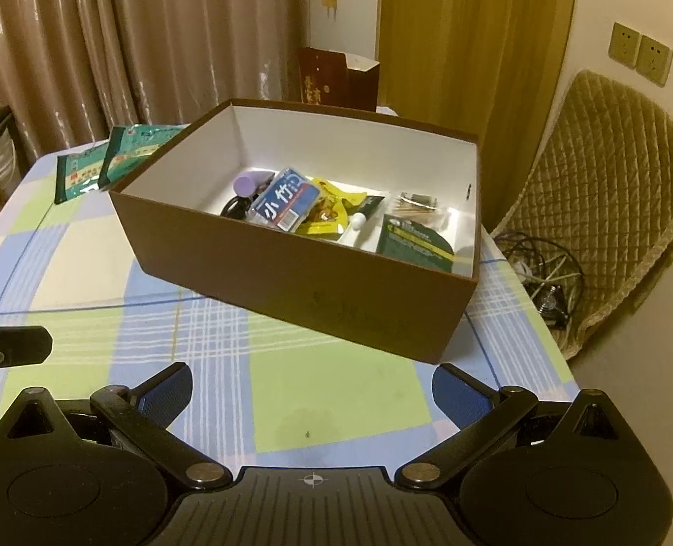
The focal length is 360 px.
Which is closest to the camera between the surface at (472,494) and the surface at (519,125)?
The surface at (472,494).

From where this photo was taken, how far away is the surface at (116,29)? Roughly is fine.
100 centimetres.

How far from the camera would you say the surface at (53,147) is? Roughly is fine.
125 centimetres.

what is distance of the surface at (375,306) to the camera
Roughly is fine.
29 centimetres.

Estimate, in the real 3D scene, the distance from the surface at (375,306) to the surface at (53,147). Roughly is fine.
173 centimetres.

